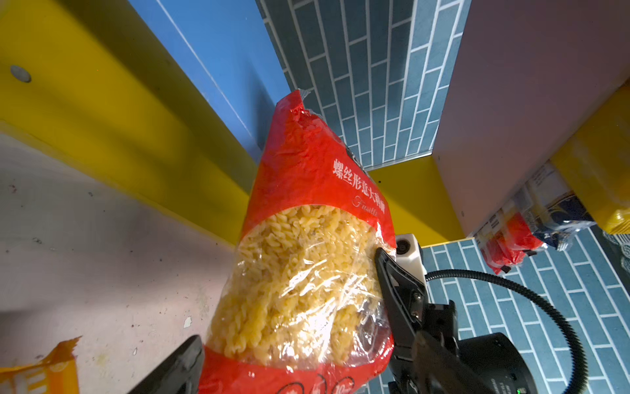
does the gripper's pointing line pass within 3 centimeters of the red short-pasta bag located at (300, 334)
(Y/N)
Y
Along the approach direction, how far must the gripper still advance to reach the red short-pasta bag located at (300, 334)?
approximately 14 millimeters
